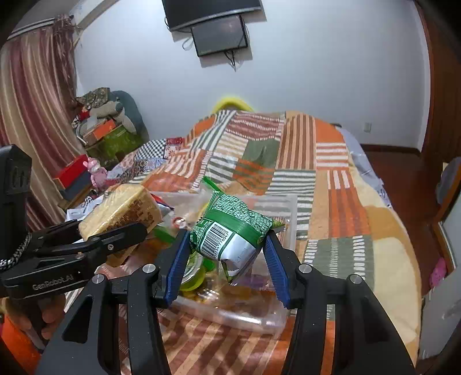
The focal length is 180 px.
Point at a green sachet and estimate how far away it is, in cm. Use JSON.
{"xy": [229, 234], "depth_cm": 10.4}
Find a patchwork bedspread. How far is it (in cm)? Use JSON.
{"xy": [348, 232], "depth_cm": 21.4}
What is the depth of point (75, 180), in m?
0.841
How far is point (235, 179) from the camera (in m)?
0.503
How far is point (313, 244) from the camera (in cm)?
22.5
